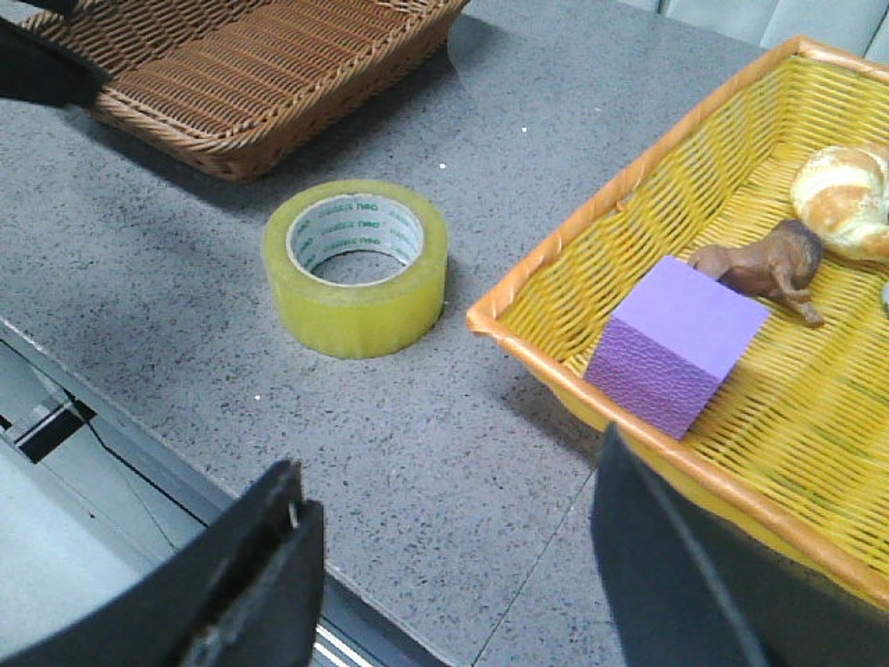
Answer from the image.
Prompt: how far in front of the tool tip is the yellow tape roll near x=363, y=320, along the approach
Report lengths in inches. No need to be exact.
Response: 10 in.

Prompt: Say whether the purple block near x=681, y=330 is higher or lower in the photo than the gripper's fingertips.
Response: Higher.

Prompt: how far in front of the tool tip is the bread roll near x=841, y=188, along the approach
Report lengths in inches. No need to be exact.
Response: 14 in.

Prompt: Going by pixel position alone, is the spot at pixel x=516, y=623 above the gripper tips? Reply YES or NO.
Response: NO.

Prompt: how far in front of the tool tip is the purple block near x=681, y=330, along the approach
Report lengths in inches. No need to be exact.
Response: 8 in.

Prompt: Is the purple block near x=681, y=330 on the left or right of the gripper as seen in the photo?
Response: Right.

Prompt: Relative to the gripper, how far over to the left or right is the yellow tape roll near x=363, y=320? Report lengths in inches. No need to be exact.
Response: 2 in to the left.

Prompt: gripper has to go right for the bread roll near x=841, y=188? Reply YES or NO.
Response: YES.

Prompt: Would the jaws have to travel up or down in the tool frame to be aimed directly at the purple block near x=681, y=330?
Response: Down.

